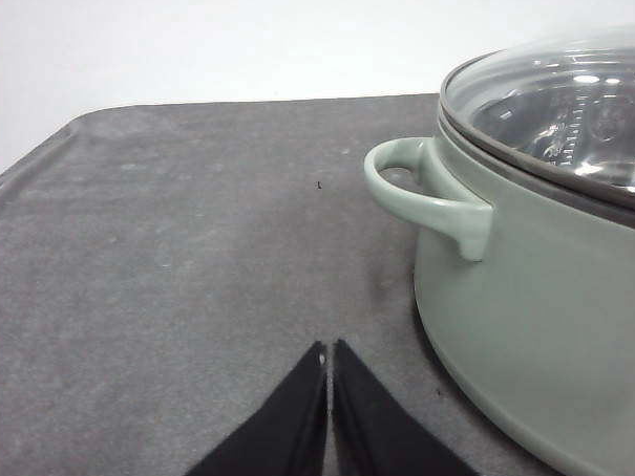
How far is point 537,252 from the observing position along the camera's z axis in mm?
164

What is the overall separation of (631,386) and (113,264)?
13.76 inches

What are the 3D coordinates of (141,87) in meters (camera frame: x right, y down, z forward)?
(-0.261, -0.223, 0.722)

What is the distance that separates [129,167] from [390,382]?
406 mm

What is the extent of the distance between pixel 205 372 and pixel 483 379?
0.158 m

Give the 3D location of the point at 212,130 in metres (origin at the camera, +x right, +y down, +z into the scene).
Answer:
(-0.138, -0.142, 0.637)

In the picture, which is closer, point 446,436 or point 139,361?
point 446,436

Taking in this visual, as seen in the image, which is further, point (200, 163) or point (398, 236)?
point (200, 163)

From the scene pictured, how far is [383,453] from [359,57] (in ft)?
2.259

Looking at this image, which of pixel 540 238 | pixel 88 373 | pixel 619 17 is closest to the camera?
pixel 540 238

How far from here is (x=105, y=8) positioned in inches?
26.20

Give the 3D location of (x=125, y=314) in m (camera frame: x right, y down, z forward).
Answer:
(-0.131, 0.052, 0.333)

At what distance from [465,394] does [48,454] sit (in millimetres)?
212

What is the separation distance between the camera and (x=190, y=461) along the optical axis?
0.237m

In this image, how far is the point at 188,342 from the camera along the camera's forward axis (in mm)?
306

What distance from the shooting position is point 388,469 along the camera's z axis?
0.072 metres

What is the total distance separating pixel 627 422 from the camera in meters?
0.160

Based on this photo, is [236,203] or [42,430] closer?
[42,430]

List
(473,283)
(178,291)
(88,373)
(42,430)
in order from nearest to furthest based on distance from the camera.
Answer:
(473,283), (42,430), (88,373), (178,291)

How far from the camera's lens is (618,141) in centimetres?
31.3

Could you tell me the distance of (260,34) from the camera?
680mm

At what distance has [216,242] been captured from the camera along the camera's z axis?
0.402 metres

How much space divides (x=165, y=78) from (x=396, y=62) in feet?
1.115
